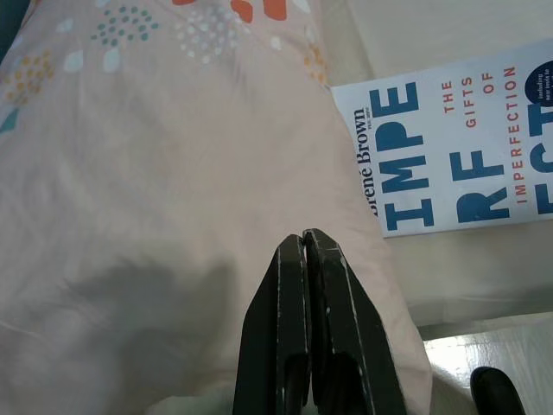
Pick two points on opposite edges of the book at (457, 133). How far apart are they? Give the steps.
True span ≈ 14.6 cm
Edge pixels: (442, 67), (478, 226)
Span in pixels = sqrt((478 - 442)^2 + (226 - 67)^2) = 163 px
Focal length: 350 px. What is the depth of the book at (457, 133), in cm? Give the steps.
Distance = focal length * true span / span in pixels = 350 * 14.6 / 163 = 31.3 cm
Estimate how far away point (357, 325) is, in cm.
7.0
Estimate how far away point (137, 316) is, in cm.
22.4
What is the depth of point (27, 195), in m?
0.262
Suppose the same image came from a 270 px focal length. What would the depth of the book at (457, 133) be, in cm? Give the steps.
Distance = focal length * true span / span in pixels = 270 * 14.6 / 163 = 24.2 cm
